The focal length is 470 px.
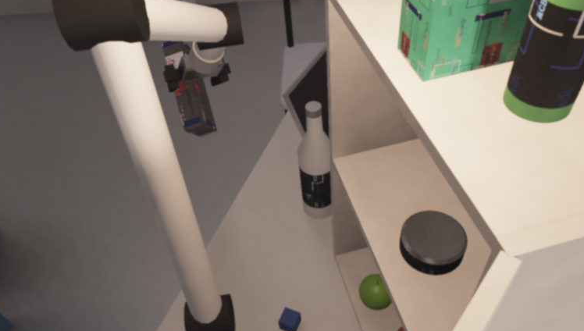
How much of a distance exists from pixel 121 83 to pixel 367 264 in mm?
660

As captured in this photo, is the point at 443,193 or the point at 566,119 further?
the point at 443,193

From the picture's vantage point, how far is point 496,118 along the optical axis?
37.5 cm

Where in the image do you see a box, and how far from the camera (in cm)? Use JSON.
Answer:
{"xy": [190, 94], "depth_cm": 88.0}

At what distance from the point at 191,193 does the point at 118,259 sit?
1.346ft

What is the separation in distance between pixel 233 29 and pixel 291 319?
53.1cm

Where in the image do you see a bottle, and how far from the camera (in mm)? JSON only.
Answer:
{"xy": [315, 165], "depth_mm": 934}

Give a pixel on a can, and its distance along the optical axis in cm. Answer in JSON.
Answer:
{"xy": [432, 243], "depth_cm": 59.9}

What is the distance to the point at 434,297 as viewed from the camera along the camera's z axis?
586mm

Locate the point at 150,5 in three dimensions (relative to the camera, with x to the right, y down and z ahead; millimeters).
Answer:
(-143, -161, 472)

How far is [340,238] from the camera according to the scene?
935 millimetres

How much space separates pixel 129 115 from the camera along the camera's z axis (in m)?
0.477

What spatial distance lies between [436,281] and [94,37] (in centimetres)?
48.4

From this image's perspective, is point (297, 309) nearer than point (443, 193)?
No

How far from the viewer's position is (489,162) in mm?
343

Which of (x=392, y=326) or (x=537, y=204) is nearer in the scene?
(x=537, y=204)

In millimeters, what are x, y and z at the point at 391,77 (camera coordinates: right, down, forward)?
(90, -80, 422)

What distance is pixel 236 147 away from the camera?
2.274 metres

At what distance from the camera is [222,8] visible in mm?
666

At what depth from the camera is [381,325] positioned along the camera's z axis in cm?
86.8

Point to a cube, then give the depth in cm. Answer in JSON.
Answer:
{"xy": [290, 321], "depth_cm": 87.0}
